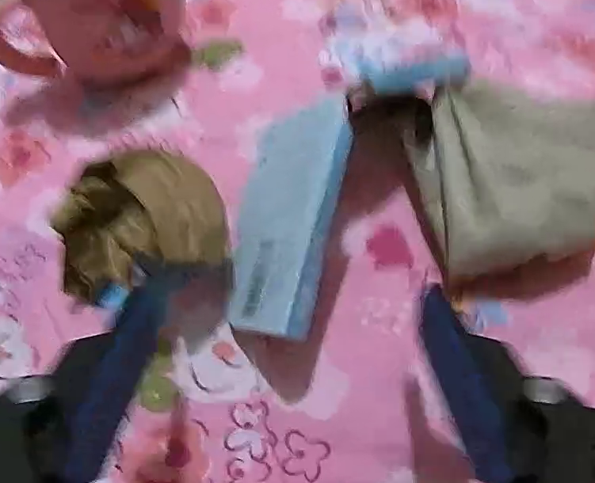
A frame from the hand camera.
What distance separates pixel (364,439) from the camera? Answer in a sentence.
From the viewpoint of this photo, pixel (364,439) is 13.9 cm away.
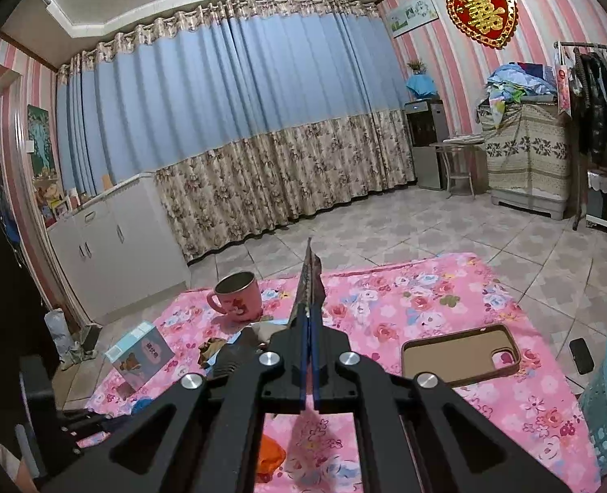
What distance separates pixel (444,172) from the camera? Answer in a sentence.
From the viewpoint of this photo, pixel (444,172) is 232.8 cm away.
